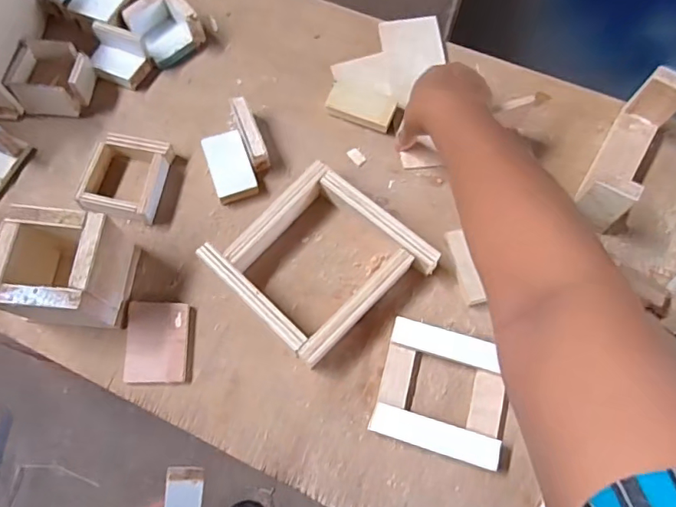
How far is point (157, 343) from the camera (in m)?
0.493
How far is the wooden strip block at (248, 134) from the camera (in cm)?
56.6
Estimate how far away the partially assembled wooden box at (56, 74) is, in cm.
59.3
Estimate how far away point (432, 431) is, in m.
0.471
